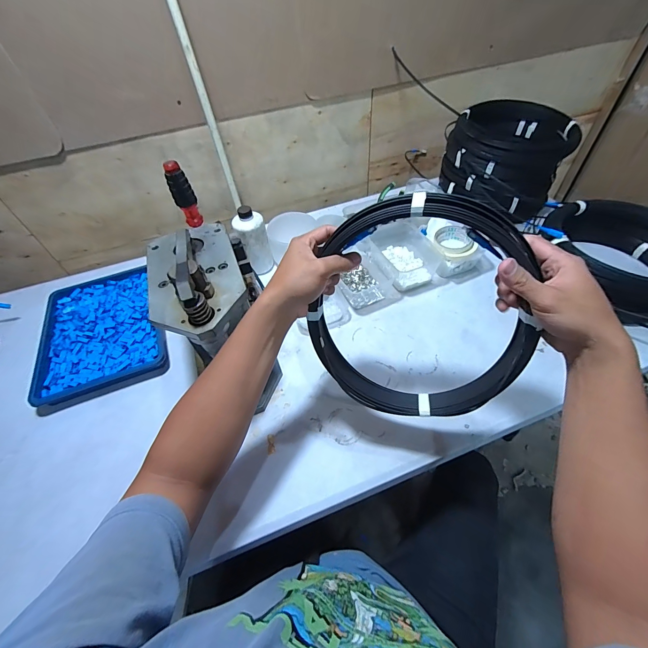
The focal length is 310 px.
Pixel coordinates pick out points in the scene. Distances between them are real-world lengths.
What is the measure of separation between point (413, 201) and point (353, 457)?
0.380 meters

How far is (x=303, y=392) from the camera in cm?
57.5

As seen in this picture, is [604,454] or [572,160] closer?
[604,454]

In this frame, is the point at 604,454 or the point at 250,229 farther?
the point at 250,229

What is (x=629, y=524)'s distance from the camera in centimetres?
26.4

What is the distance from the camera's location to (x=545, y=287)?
30.1 cm

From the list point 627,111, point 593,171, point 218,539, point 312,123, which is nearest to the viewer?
point 218,539

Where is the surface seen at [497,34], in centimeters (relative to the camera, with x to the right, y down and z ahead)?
(48.9, -81.5, 87.6)

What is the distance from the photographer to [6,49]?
1.896 ft

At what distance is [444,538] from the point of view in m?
0.549

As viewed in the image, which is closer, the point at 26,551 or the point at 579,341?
the point at 579,341

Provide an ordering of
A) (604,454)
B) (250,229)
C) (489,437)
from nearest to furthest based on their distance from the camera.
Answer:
(604,454), (489,437), (250,229)

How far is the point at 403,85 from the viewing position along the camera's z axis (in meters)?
0.885

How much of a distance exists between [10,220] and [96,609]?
939 mm

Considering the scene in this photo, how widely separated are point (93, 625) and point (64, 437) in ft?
1.434

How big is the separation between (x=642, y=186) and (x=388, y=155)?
3.170ft

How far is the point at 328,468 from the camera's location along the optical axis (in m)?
0.484

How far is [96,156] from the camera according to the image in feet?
2.459

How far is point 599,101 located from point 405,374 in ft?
4.538

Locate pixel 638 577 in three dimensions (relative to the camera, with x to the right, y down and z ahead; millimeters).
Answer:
(254, 204, 250)

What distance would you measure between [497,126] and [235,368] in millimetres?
962

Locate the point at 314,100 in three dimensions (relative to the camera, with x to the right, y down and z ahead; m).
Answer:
(-0.026, -0.602, 0.835)

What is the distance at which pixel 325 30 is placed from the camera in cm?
73.8
